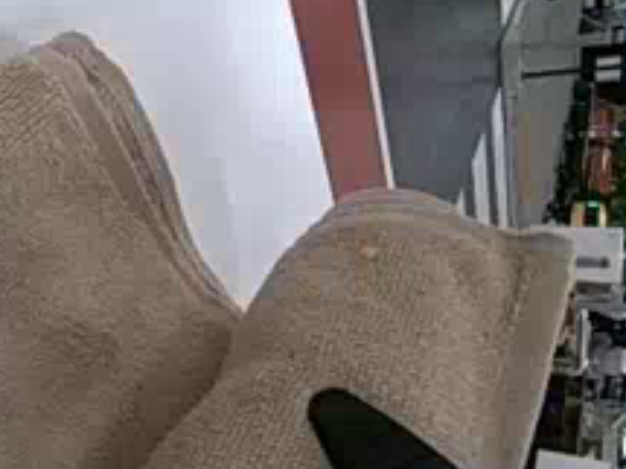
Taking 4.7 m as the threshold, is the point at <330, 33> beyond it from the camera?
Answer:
No.
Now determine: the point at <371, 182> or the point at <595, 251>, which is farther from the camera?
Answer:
The point at <595, 251>.
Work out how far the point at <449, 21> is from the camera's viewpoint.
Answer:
4.60 m.
